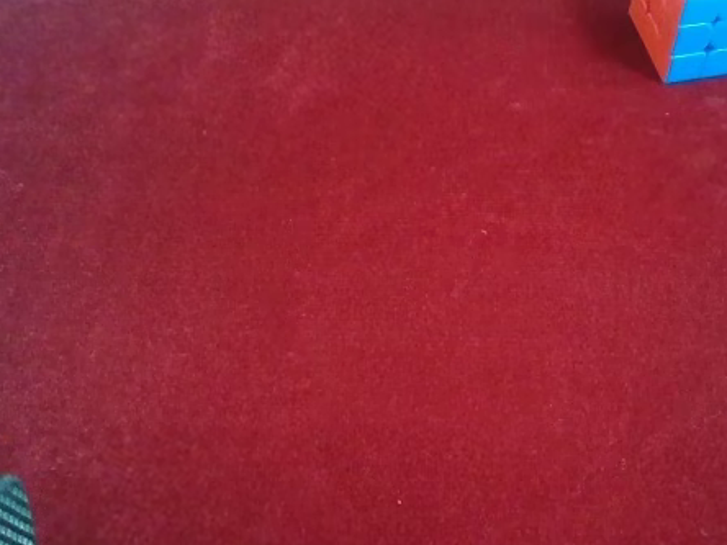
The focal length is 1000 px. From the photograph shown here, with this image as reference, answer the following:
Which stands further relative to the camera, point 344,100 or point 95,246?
point 344,100

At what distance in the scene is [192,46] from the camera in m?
0.519

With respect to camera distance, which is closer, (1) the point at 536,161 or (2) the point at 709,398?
(2) the point at 709,398

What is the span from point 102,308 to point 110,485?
0.081m

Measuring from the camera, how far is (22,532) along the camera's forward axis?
117 mm

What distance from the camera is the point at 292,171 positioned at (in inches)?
18.55

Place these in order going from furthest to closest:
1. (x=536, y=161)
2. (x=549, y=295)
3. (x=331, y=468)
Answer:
(x=536, y=161), (x=549, y=295), (x=331, y=468)

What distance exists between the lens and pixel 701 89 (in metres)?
0.500

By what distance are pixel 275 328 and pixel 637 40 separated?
0.252 meters

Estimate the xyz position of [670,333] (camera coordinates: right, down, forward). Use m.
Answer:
(0.130, 0.026, 0.418)

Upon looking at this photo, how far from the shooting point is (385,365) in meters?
0.411

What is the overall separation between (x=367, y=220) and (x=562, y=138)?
0.107 meters

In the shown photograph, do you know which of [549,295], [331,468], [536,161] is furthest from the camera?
[536,161]

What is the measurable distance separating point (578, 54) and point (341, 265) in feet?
0.589

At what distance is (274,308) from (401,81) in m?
0.147

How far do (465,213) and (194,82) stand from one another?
0.506ft

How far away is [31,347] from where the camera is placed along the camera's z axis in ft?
1.370

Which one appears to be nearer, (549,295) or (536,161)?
(549,295)

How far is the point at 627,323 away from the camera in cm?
42.1

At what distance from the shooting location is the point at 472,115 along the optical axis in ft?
1.611

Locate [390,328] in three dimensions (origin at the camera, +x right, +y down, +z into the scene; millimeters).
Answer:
(11, 24, 421)

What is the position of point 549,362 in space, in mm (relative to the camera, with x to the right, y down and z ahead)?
(77, 37, 410)

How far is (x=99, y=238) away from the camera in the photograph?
450mm
